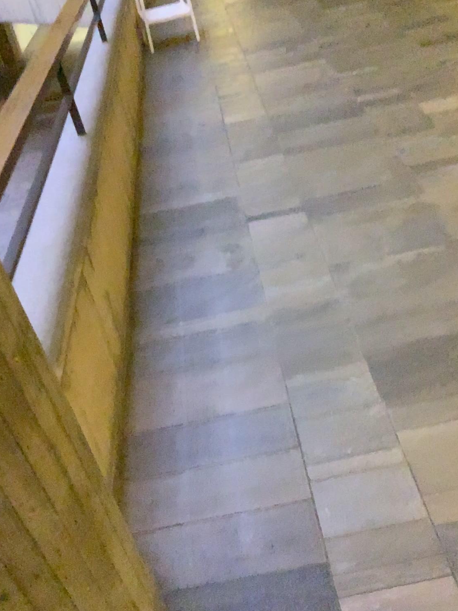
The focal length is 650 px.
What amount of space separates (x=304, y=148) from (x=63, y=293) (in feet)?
7.39

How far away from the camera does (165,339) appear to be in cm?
271

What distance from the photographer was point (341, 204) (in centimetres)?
337

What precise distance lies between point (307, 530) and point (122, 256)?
125cm

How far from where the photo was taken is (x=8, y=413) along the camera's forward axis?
112 cm

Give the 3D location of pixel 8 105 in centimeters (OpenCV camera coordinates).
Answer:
(-79, -72, 239)

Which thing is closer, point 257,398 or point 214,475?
point 214,475

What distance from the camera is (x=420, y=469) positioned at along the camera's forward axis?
1924 mm

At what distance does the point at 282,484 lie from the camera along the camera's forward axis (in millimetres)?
1996

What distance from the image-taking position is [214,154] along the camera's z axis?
4.18 meters

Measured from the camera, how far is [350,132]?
4103mm

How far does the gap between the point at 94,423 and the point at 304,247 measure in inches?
59.1

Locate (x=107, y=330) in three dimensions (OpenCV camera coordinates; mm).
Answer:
(-403, 82, 2175)

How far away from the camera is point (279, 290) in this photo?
285 centimetres

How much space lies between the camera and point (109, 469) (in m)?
2.07

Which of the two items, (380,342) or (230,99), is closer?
(380,342)

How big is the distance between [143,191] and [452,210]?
5.74 feet

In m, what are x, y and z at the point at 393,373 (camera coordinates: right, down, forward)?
(0.58, 0.24, 2.29)

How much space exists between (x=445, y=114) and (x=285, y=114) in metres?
1.09

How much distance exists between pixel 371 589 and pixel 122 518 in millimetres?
765

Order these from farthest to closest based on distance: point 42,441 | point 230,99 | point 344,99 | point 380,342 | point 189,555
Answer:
point 230,99 > point 344,99 > point 380,342 > point 189,555 > point 42,441

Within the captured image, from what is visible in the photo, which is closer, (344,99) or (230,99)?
(344,99)

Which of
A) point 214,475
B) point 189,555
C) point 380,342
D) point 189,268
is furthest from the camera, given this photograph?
point 189,268
